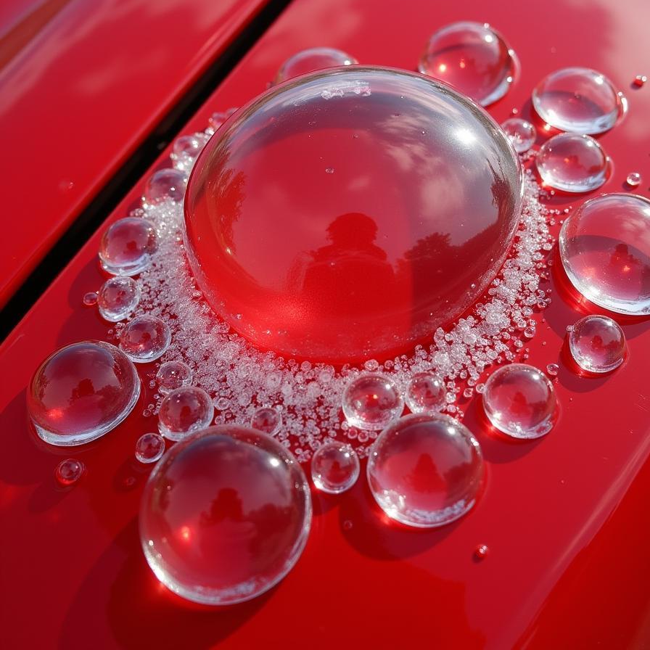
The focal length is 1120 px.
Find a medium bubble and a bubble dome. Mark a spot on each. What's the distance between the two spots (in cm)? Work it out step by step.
Medium bubble: pixel (224, 515), depth ≈ 17.6 cm
Bubble dome: pixel (350, 212), depth ≈ 19.4 cm
Offset in the image plane ≈ 5.2 cm
Depth offset = 19.4 − 17.6 = 1.8 cm
Total distance = √(offset in the image plane² + depth offset²) = √(5.2² + 1.8²) = 5.5 cm
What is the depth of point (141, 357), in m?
0.20
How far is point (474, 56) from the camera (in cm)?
23.9
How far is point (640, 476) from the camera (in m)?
0.19
